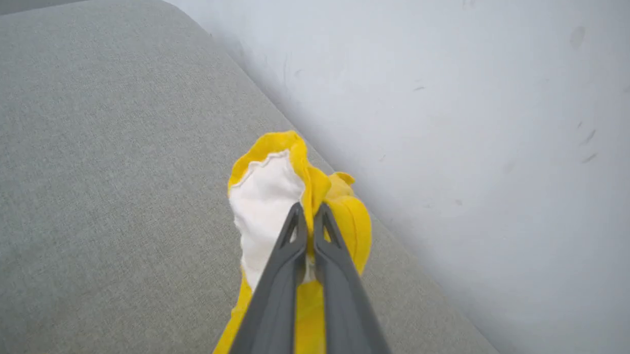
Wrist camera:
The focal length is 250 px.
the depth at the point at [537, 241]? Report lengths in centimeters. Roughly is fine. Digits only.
30
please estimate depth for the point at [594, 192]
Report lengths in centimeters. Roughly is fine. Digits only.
24
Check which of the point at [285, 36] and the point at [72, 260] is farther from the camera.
point at [285, 36]
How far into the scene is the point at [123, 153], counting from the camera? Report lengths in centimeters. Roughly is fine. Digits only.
28
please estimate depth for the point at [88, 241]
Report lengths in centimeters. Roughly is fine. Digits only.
22
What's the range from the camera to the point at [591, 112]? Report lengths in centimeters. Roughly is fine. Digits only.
22
